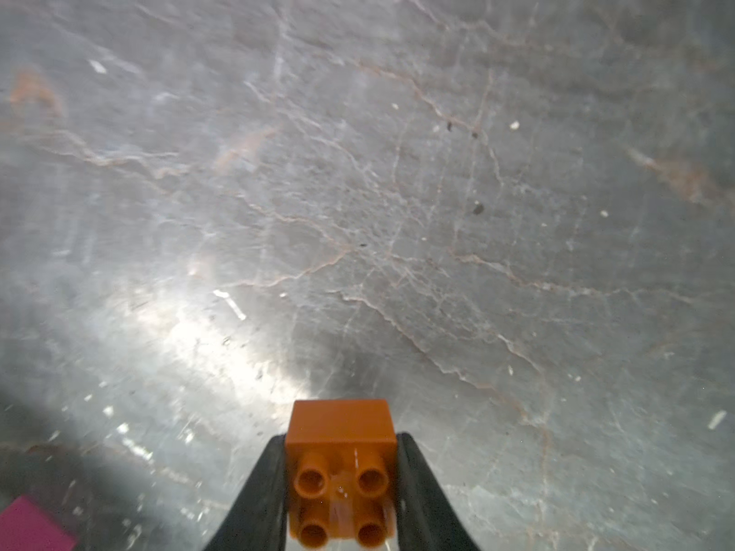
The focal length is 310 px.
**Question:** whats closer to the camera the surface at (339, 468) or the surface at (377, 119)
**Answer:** The surface at (339, 468)

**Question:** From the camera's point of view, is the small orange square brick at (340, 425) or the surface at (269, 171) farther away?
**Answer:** The surface at (269, 171)

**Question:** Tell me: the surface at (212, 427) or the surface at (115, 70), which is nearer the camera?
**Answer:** The surface at (115, 70)

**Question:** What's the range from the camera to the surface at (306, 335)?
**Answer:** 123 millimeters

